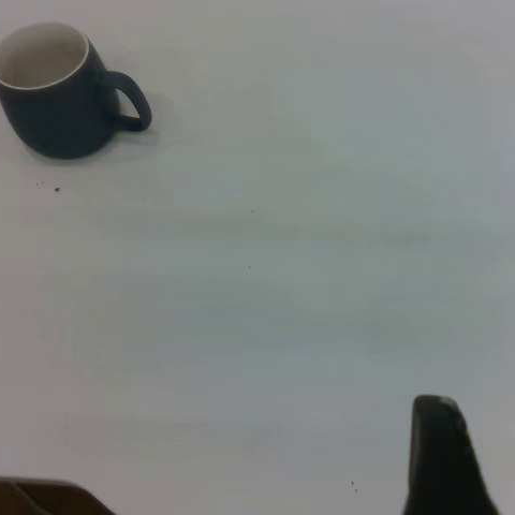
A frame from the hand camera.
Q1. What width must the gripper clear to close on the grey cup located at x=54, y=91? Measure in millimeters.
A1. Roughly 90 mm.

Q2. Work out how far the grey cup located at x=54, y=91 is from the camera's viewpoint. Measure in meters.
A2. It's roughly 0.520 m from the lens.

